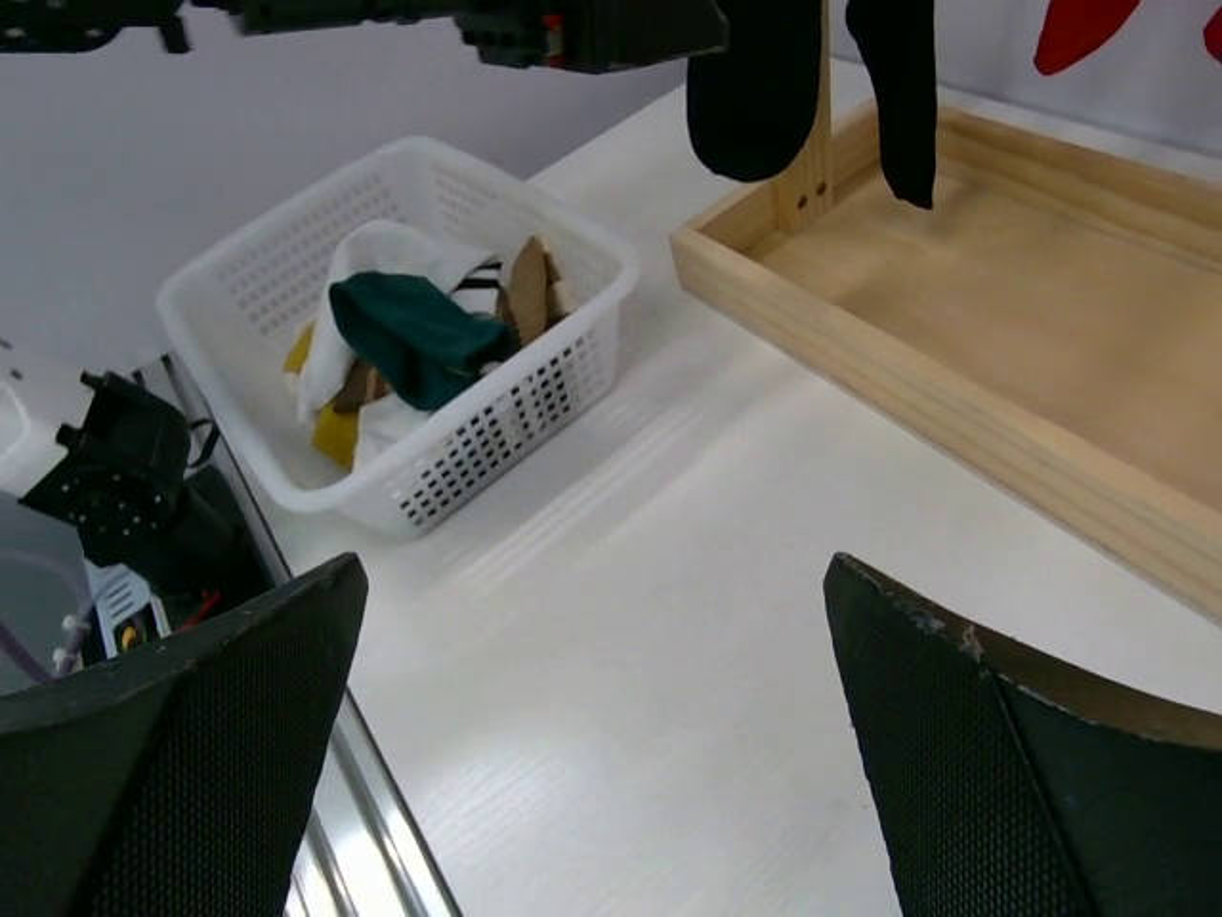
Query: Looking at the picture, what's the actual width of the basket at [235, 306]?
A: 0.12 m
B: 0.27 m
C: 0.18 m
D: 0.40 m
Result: B
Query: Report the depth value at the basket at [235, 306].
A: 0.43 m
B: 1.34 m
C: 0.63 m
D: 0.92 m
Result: C
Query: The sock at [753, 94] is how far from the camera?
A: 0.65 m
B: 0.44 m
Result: B
